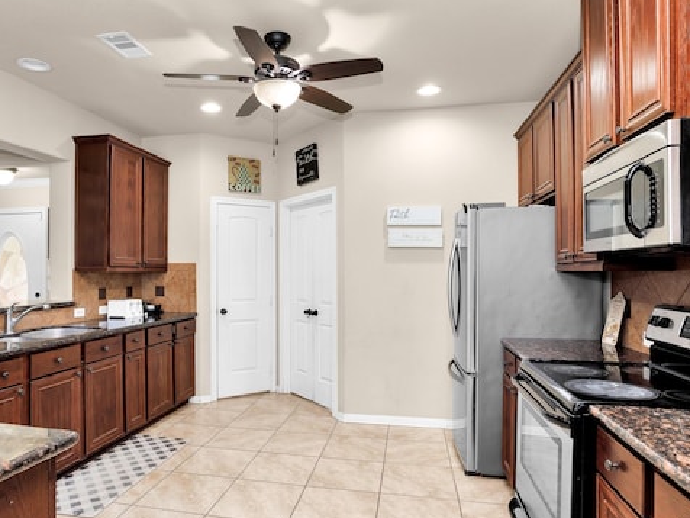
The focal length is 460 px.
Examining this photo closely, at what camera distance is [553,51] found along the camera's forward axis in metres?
3.13

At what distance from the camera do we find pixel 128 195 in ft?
13.0

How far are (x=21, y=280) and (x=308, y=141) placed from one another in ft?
15.2

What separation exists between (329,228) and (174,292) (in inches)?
67.2

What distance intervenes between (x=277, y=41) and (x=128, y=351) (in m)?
2.50

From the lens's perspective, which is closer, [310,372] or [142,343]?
[142,343]

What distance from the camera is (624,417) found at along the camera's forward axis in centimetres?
146

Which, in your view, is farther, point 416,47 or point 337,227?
point 337,227

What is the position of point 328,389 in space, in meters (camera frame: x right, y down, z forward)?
(-0.17, 1.27, 4.45)

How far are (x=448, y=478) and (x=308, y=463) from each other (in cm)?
94

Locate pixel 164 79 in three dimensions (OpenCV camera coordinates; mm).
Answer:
(-1304, -1289, 3309)

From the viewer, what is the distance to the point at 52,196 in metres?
3.76

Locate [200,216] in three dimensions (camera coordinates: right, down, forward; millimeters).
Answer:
(-1462, -420, 4603)

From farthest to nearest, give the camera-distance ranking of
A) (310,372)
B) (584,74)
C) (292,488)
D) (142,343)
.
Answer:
(310,372) → (142,343) → (292,488) → (584,74)

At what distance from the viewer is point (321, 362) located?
14.9 feet

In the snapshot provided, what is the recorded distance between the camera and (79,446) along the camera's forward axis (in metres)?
2.91

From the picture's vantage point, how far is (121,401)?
338cm

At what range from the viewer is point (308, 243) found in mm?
4785

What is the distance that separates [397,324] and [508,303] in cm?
120

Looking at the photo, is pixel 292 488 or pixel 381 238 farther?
pixel 381 238

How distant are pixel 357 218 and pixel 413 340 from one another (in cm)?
116

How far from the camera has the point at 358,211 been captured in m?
4.12

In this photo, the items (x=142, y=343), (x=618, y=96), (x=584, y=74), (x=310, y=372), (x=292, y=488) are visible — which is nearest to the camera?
(x=618, y=96)
